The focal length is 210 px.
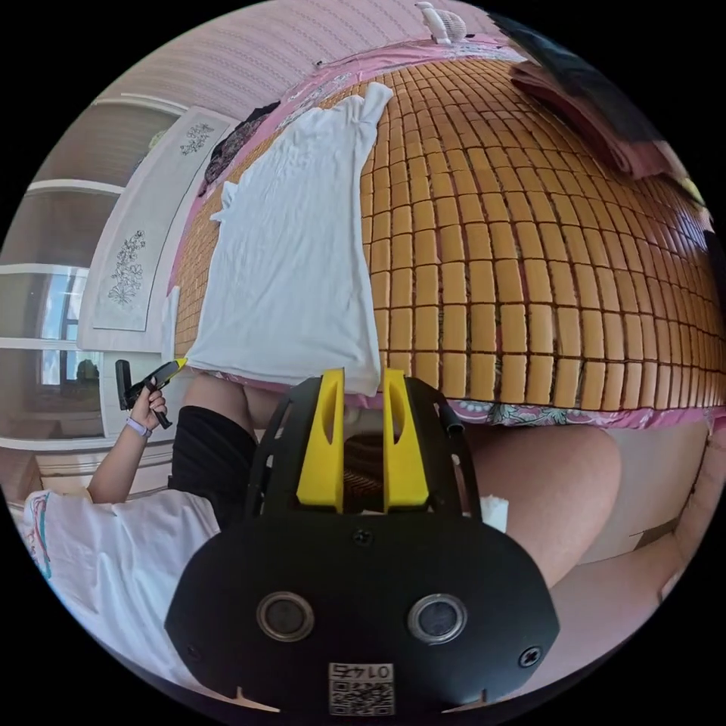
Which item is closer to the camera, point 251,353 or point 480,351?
point 480,351

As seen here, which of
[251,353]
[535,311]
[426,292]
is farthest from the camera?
[251,353]

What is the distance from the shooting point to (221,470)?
12.08 inches

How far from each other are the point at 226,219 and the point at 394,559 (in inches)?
29.45

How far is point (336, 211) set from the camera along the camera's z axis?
9.15 inches

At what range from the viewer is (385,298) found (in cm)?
19.7

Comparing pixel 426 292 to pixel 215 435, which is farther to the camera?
pixel 215 435

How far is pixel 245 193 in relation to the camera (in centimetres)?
41.0

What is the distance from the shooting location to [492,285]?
0.486 ft

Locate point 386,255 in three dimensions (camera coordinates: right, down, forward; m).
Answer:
(0.022, -0.116, 0.197)

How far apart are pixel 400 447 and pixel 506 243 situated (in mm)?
187

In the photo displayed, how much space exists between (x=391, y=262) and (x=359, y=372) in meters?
0.114

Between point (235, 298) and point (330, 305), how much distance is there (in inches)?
9.91

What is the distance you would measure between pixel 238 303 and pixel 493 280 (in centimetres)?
39.5

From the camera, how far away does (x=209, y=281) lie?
445 millimetres

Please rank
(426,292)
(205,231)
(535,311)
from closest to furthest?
(535,311), (426,292), (205,231)

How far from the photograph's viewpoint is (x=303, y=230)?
0.263 m

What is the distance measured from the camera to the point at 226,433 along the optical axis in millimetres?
370

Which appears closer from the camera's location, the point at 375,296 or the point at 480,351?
the point at 480,351

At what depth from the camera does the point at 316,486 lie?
0.062 m

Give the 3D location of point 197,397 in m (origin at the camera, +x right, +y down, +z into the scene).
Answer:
(-0.382, 0.063, 0.400)

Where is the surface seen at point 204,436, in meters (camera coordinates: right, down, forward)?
(-0.310, 0.129, 0.334)

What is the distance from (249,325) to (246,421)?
27.1cm
